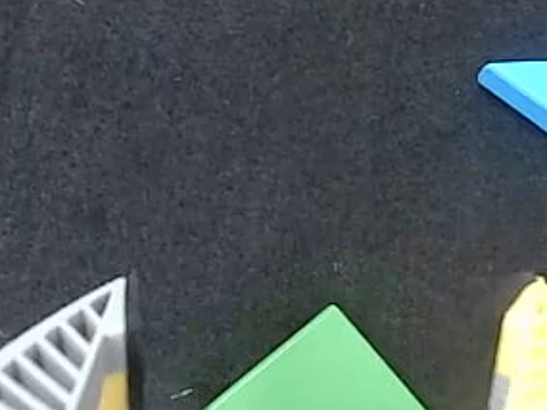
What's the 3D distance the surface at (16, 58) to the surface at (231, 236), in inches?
Around 2.6 inches.
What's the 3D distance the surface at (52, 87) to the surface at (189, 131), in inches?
Around 1.3 inches.
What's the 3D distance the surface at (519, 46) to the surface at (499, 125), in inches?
Around 0.8 inches.
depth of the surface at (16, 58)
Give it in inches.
Around 7.6 inches.
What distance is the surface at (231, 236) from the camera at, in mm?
Around 185 millimeters.
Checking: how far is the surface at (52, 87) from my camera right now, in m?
Around 0.193 meters.
